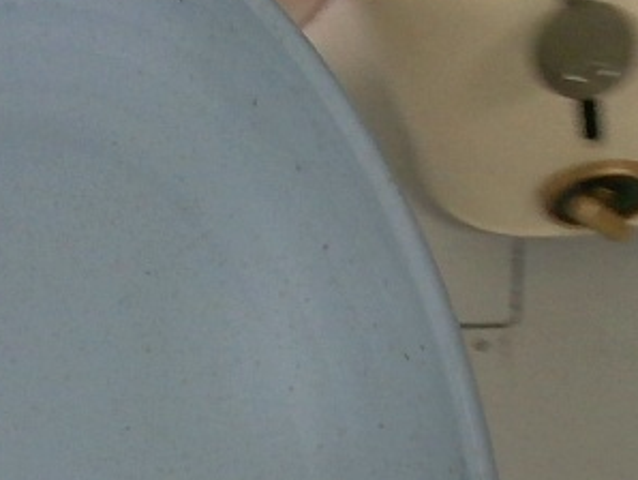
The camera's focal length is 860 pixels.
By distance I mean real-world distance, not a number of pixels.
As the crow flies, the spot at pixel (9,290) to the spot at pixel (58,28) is 45 millimeters.
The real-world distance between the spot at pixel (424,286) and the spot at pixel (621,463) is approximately 210 millimeters.
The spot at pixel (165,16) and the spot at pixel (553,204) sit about 171 millimeters from each other.
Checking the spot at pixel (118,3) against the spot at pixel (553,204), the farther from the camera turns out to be the spot at pixel (553,204).
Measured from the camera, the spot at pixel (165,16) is 136 millimeters away.
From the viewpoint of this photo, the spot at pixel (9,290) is 152 millimeters away.
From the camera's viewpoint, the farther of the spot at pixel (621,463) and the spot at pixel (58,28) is the spot at pixel (621,463).
